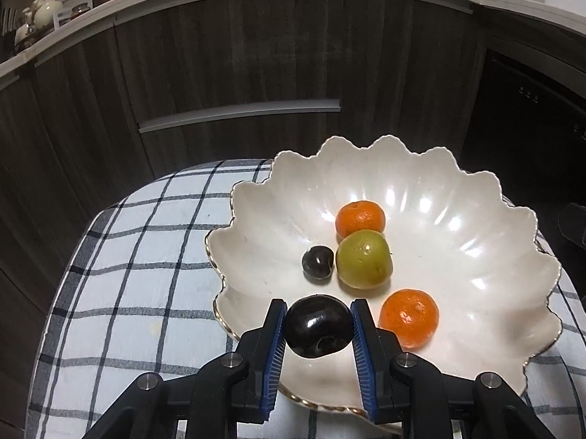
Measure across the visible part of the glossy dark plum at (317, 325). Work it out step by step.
True size ≈ 2.5 cm
Edges: (313, 295), (322, 356)
Size in the image = √((322 − 313)² + (356 − 295)²) = 62 px
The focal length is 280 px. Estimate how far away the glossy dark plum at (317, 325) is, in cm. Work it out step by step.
Depth = focal length × true size ÷ size in the image = 280 × 2.5 ÷ 62 = 11.3 cm
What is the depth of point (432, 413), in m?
0.05
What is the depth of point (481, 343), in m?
0.19
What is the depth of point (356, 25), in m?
0.55
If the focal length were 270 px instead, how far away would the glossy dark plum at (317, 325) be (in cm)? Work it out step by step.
Depth = focal length × true size ÷ size in the image = 270 × 2.5 ÷ 62 = 10.9 cm
